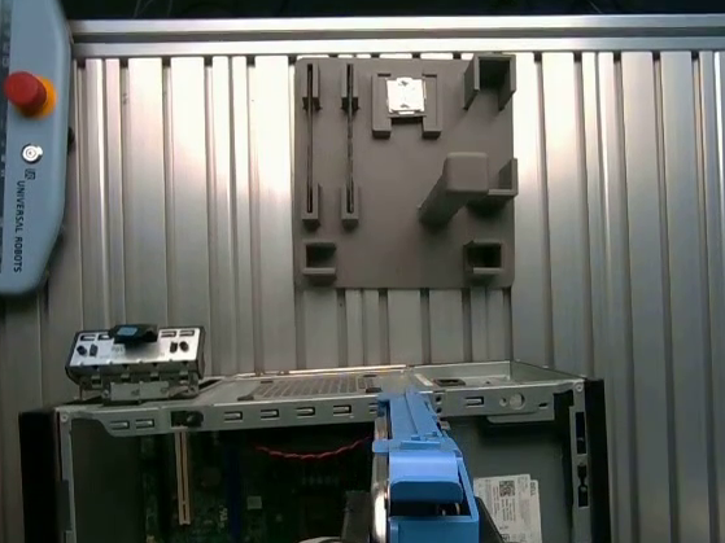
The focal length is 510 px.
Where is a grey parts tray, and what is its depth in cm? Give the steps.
Position in the image: (405, 193)
Endpoints: (405, 60), (405, 287)
Apparent span = 287 - 60 = 227 px
True span ≈ 21.5 cm
Distance = focal length · true span / apparent span = 510 · 21.5 / 227 = 48.3 cm
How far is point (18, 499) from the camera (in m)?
0.474
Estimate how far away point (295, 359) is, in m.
0.484
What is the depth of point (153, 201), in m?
0.483
